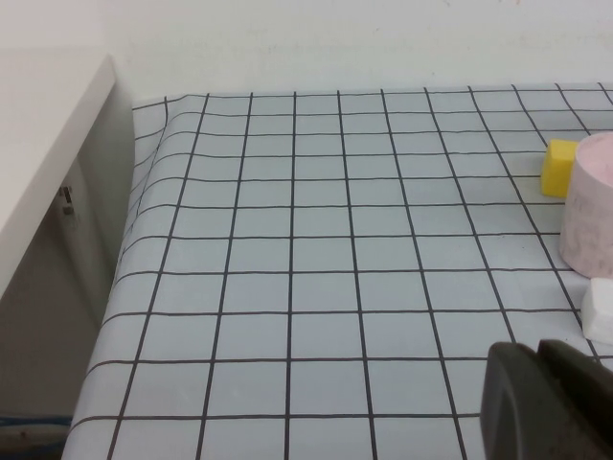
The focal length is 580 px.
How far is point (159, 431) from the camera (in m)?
0.35
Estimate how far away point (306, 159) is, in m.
0.60
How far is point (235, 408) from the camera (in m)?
0.37
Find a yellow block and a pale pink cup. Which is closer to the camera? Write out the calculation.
Yellow block: pixel (560, 150), depth ≈ 52.9 cm
Pale pink cup: pixel (586, 239), depth ≈ 42.8 cm
Depths: 42.8 < 52.9
Answer: pale pink cup
